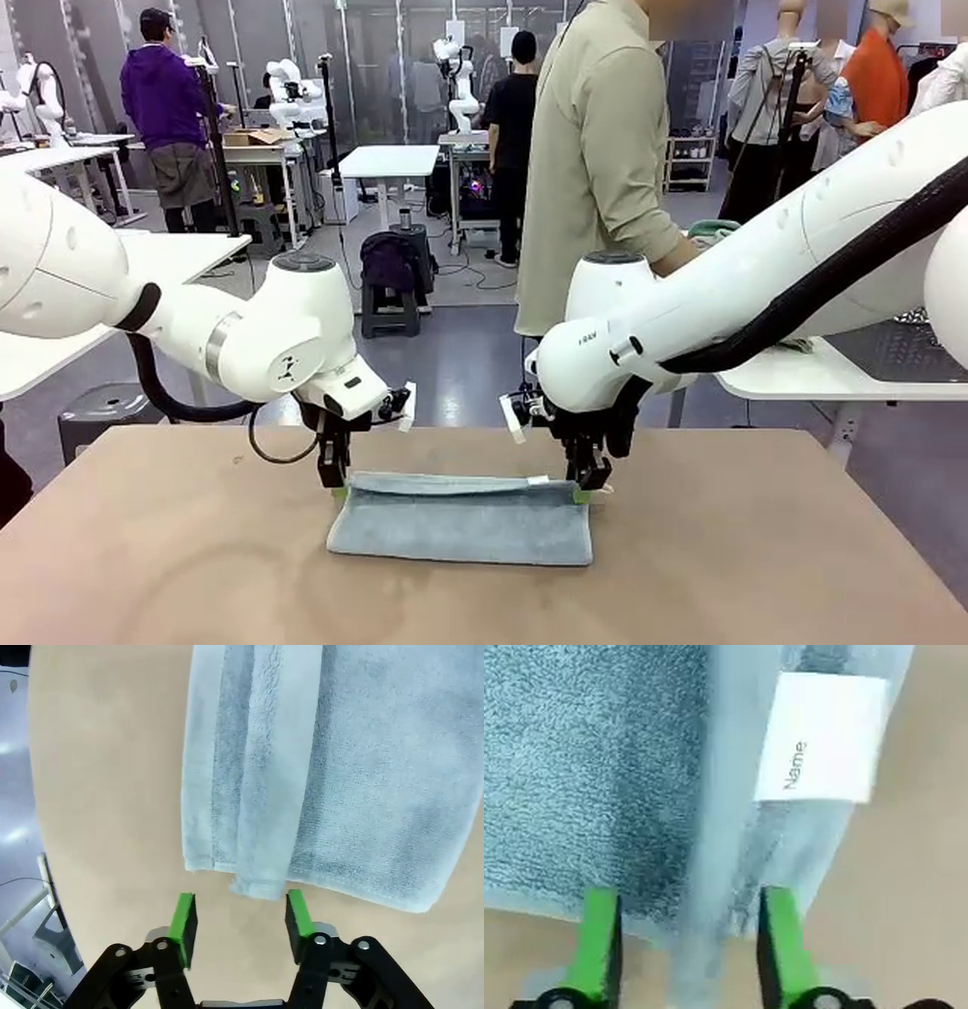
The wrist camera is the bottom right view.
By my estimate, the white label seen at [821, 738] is 14.5 cm from the camera.
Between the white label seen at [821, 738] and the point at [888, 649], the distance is 3.2 cm.
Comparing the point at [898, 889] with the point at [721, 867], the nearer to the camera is the point at [721, 867].
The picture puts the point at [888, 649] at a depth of 15.2 cm.
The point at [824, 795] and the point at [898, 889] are 5.9 cm apart.
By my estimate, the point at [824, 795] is 15.2 cm from the camera.
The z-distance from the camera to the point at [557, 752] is 15.1 cm.
